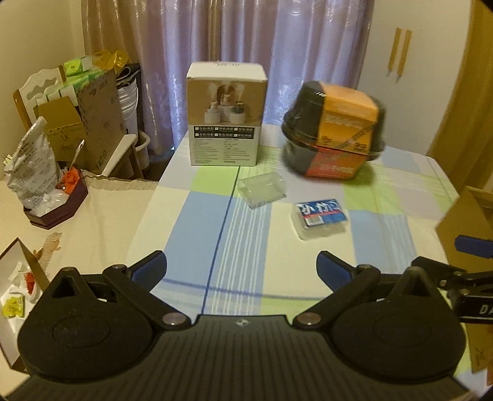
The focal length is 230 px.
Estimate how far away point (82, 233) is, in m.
0.619
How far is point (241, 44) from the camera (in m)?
1.121
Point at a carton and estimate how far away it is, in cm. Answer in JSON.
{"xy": [225, 93], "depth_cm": 34.7}
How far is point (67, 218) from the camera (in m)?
0.650
